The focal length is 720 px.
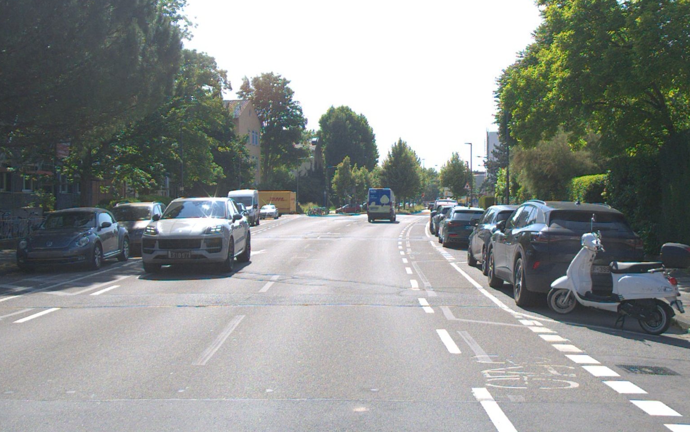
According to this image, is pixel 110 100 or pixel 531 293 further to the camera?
pixel 110 100

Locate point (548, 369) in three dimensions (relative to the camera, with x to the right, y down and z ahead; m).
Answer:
(1.92, 1.38, 6.78)

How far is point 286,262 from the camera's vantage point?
63.0 feet

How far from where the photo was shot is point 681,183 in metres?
16.8

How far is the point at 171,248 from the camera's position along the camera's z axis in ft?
54.4

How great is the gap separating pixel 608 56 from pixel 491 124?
22776mm

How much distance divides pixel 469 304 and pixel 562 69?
10.1m

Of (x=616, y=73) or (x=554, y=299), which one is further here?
(x=616, y=73)

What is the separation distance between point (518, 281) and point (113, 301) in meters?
6.55

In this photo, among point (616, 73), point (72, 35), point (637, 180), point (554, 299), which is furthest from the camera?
point (72, 35)

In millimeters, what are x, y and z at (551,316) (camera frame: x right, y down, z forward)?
(2917, 1348, 10150)

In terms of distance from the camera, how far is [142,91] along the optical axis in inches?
929

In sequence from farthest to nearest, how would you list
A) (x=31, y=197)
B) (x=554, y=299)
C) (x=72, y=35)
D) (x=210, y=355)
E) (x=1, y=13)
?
1. (x=31, y=197)
2. (x=72, y=35)
3. (x=1, y=13)
4. (x=554, y=299)
5. (x=210, y=355)

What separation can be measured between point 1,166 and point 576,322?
103 feet

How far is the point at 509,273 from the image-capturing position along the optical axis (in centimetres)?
1243

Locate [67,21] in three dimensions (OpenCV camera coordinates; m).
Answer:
(-7.21, -4.81, 18.98)

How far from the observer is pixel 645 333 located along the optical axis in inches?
356

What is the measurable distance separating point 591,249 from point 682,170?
28.0 ft

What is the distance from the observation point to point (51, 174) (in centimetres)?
4049

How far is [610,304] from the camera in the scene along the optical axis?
9413 millimetres

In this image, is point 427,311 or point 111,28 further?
point 111,28

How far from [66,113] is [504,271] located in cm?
1658

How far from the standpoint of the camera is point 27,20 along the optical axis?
1847cm
